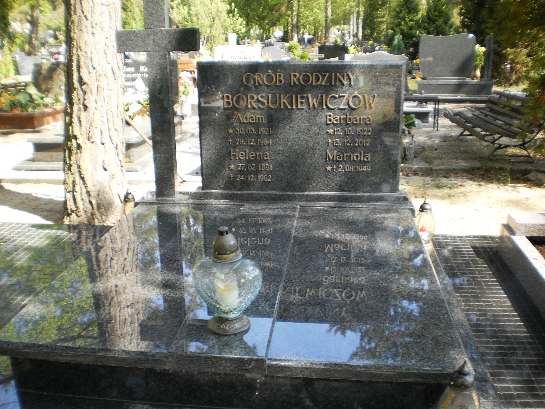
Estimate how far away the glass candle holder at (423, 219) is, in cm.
318.1
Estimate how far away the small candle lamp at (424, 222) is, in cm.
318.1
